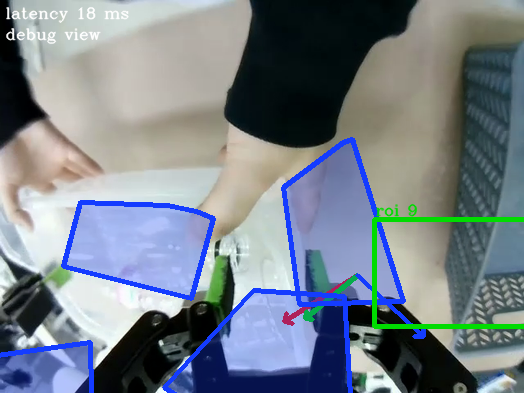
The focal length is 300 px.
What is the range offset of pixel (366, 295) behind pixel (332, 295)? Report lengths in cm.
26.9 centimetres.
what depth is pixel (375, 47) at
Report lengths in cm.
24.3 centimetres.
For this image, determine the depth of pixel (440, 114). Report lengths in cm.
25.3 centimetres.
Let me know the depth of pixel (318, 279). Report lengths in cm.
13.1 centimetres.
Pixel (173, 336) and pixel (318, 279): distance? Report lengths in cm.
6.8 centimetres.
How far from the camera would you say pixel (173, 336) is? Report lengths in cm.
10.1 centimetres.
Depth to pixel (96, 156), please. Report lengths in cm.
40.6 centimetres.
